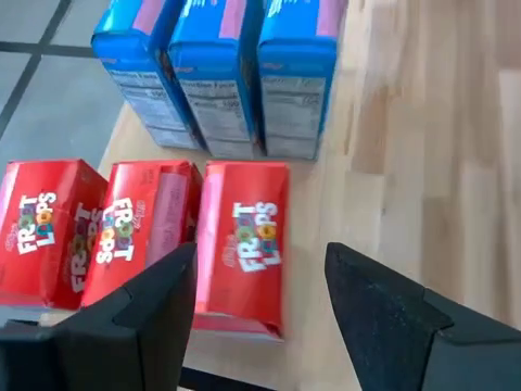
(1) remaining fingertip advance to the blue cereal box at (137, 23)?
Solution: approx. 121 millimetres
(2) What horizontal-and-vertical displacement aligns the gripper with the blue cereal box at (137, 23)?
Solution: 65 millimetres to the left, 81 millimetres up
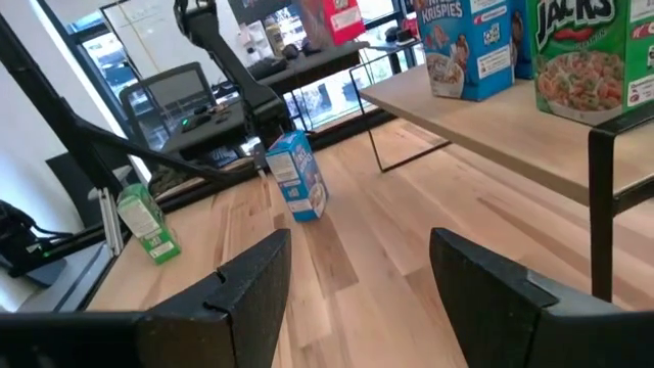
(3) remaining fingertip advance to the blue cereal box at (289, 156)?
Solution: approx. 354 millimetres
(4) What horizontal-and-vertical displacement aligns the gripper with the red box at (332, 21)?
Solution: 13 millimetres to the left, 94 millimetres up
